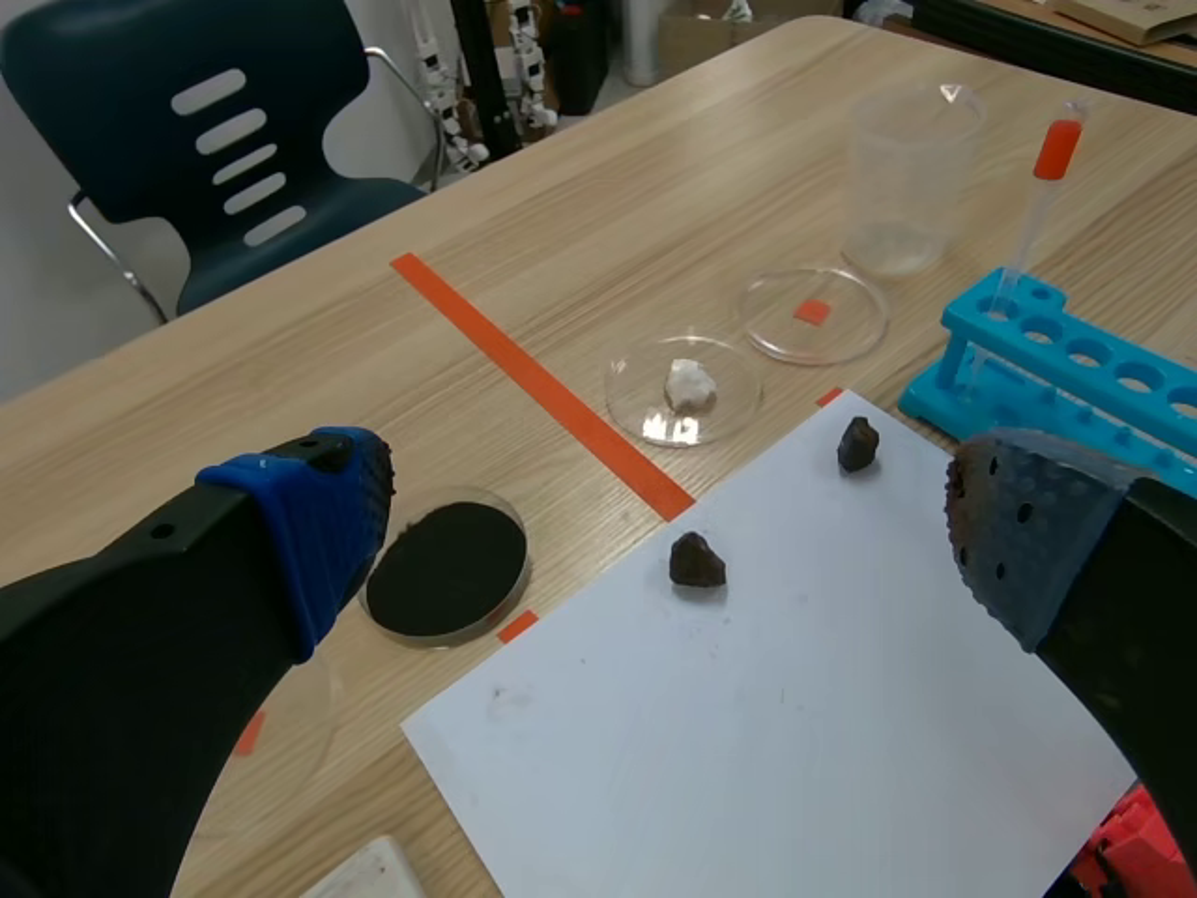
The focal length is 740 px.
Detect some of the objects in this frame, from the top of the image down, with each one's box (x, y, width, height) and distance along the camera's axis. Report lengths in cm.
dark blue chair: [0, 0, 423, 324]; 101.8 cm
clear plastic beaker: [844, 84, 142, 193]; 41.1 cm
test tube: [967, 99, 122, 296]; 29.3 cm
red plastic part: [1034, 120, 49, 61]; 29.4 cm
orange tape strip: [393, 254, 301, 266]; 39.0 cm
clear petri dish: [735, 266, 153, 99]; 46.6 cm
blue test tube rack: [900, 269, 297, 227]; 32.6 cm
clear petri dish: [606, 335, 157, 112]; 44.8 cm
white chunk: [666, 359, 50, 54]; 42.1 cm
white paper sheet: [404, 395, 729, 503]; 31.6 cm
dark brown rock: [838, 417, 41, 56]; 37.6 cm
black powder dish: [363, 488, 168, 159]; 37.3 cm
dark brown rock: [670, 531, 56, 56]; 34.3 cm
clear petri dish: [196, 653, 143, 185]; 32.6 cm
red plastic part: [1072, 786, 125, 112]; 25.6 cm

